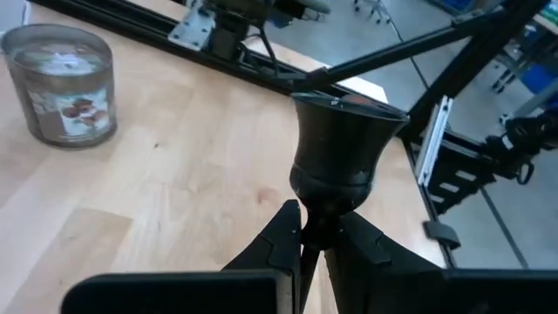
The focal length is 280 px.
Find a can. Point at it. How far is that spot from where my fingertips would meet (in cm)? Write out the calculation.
Where the fingertips would meet: at (307, 209), depth ≈ 11.0 cm
Can: at (58, 56), depth ≈ 23.2 cm
Forward = object depth - fingertip depth = 23.2 - 11.0 = 12.2 cm
Right of the fingertips ≈ -19.5 cm
Down from the fingertips ≈ -10.5 cm
Total distance = √(forward² + right² + down²) = √(12.2² + (-19.5)² + (-10.5)²) = 25.3 cm
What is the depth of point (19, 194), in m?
0.23
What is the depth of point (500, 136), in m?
0.60
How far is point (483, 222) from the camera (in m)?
2.03
